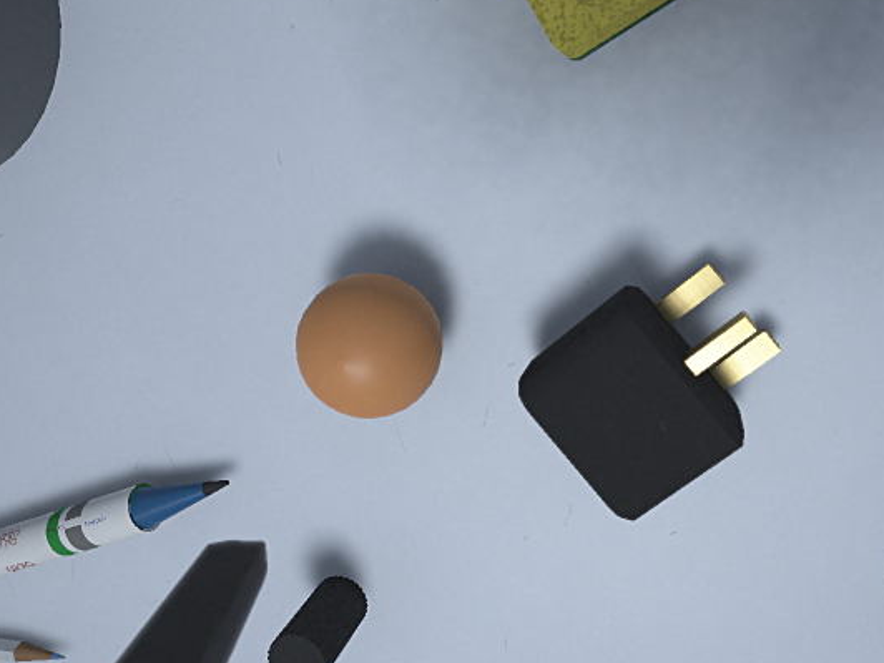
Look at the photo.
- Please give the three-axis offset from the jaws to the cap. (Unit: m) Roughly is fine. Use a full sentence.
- Getting the fingertips onto the cap requires moving 0.06 metres to the left, 0.09 metres down and 0.10 metres forward.
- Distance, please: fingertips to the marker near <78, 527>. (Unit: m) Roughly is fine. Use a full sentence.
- Distance from the claw tips to the marker near <78, 527> is estimated at 0.21 metres.
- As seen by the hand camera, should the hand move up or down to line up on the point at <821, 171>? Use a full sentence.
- To point right at the point at <821, 171>, the image-frame shift for the gripper is up.
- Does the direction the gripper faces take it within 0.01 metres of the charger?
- nope
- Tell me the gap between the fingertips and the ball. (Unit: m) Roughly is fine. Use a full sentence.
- The straight-line distance between the gripper tips and the ball is 0.10 metres.
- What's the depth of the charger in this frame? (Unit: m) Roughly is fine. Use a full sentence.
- Along the camera's viewing axis, the charger is 0.19 metres out.
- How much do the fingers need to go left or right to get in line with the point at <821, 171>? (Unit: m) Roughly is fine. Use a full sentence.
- Measured left/right from the fingertips, the point at <821, 171> sits 0.07 metres to the right.
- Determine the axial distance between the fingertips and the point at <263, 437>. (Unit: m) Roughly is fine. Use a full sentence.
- The forward offset of the point at <263, 437> from the gripper's fingertips along the gripper's pointing direction is 0.13 metres.
